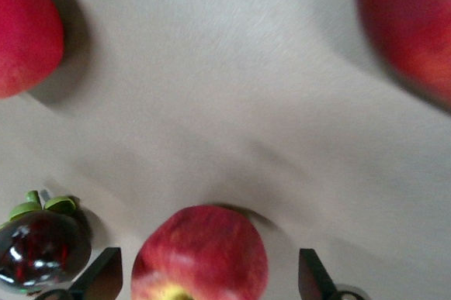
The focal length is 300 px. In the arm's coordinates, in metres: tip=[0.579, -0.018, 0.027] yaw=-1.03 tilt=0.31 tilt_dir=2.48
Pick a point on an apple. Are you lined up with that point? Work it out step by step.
Apple: at (199, 268)
Spot straight below the gripper: (210, 265)
Offset right in the picture ≈ 0.005 m, after correcting for the viewing angle (in raw pixels, the point is left of the landing spot)
Offset up in the picture ≈ 0.017 m
Picture right, in the arm's axes = (cos(yaw), sin(yaw)) = (cos(-1.03), sin(-1.03)) = (0.515, -0.857)
Picture up, in the arm's axes = (-sin(yaw), cos(yaw)) = (0.857, 0.515)
Move = offset right × picture right + offset up × picture up = 0.005 × (0.515, -0.857) + 0.017 × (0.857, 0.515) = (0.017, 0.004) m
Goal = tip + move = (0.579, -0.018) + (0.017, 0.004) = (0.596, -0.014) m
Distance to move = √(0.017² + 0.004²) = 0.017 m
Lined up (within 0.02 m)? 0.017 < 0.02, so yes
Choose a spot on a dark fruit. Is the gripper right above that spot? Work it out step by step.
Dark fruit: at (36, 247)
Spot straight below the gripper: (210, 265)
Offset right in the picture ≈ -0.113 m
Offset up in the picture ≈ -0.001 m
Picture right, in the arm's axes = (cos(yaw), sin(yaw)) = (cos(-1.03), sin(-1.03)) = (0.515, -0.857)
Picture up, in the arm's axes = (-sin(yaw), cos(yaw)) = (0.857, 0.515)
Move = offset right × picture right + offset up × picture up = -0.113 × (0.515, -0.857) + (-0.001) × (0.857, 0.515) = (-0.059, 0.096) m
Goal = tip + move = (0.579, -0.018) + (-0.059, 0.096) = (0.520, 0.078) m
Distance to move = √((-0.059)² + 0.096²) = 0.113 m
Lined up (within 0.02 m)? 0.113 ≥ 0.02, so no
